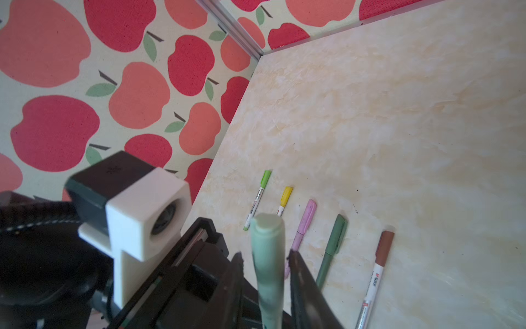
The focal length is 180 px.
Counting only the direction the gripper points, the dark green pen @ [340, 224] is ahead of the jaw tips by 14.5 centimetres.
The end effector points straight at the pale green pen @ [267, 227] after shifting 0.2 centimetres right and 3.7 centimetres up.
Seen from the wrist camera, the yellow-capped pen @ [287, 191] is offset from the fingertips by 4.9 centimetres right.
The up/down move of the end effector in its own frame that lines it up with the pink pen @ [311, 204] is 13.2 centimetres down.
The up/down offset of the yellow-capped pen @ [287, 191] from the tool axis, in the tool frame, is 14.1 centimetres down.
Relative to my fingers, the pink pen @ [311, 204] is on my right.
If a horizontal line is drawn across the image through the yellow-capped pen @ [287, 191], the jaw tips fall below it.
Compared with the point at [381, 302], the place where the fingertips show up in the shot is higher.
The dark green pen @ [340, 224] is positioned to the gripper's right.
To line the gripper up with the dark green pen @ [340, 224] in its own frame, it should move 11.7 centimetres right and 12.6 centimetres down.
